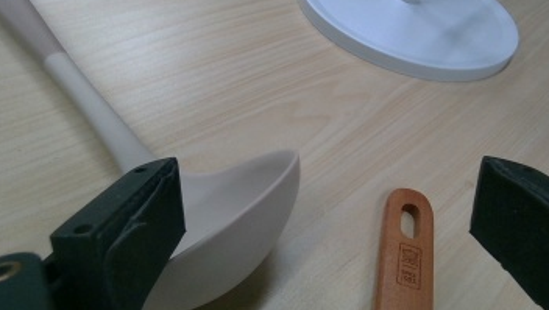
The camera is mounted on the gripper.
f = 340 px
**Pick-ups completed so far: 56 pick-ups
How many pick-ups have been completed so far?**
56 pick-ups have been completed so far.

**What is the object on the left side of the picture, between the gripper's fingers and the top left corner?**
A pale ladle

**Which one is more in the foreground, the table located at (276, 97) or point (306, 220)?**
The closer one is point (306, 220).

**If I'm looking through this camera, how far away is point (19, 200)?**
I'd estimate 16.0 cm.

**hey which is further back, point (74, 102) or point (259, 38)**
Point (259, 38) is further away.

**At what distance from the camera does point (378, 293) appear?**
Depth: 14.5 cm.

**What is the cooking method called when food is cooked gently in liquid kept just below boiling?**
Simmering

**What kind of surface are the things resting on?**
They are on a light wood-grain surface.

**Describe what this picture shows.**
A pale ladle, a brown handle with a hole in its end and part of a round white object sit on a light wood-grain surface, with dark gripper fingers at the sides.

